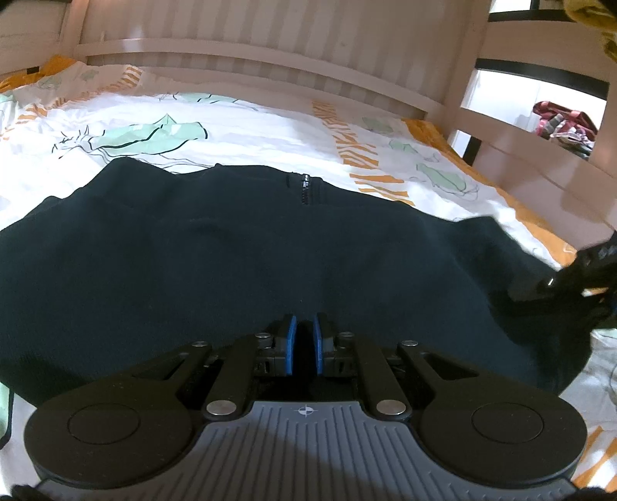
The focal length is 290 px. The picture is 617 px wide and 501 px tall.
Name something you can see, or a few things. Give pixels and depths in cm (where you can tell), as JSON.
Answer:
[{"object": "dark sweater", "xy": [231, 262]}, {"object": "patterned bedsheet", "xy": [251, 127], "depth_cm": 56.6}, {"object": "patterned bed", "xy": [270, 127], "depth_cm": 59.0}]

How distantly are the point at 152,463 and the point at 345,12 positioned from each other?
1.39 metres

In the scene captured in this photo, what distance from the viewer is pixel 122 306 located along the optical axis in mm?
119

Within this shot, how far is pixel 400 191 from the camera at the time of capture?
1.489 ft

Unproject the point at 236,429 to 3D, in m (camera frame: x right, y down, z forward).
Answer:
(-0.015, 0.037, 0.053)

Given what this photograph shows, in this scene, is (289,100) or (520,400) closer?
(520,400)

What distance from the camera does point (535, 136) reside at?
0.62 m

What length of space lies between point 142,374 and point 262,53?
125.6 cm

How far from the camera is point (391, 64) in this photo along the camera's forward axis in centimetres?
102.9

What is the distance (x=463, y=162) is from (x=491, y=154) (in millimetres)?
130

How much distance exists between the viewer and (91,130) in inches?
15.90

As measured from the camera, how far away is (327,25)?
36.11 inches

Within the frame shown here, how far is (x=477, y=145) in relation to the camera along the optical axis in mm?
904

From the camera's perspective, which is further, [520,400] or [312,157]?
[312,157]

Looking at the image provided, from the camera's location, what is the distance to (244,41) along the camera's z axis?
3.061 ft

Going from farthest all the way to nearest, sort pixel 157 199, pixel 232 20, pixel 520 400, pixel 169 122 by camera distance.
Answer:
1. pixel 232 20
2. pixel 169 122
3. pixel 157 199
4. pixel 520 400

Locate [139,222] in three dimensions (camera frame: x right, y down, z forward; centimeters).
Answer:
(-10.7, -2.3, 16.2)

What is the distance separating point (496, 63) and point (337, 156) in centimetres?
95.9
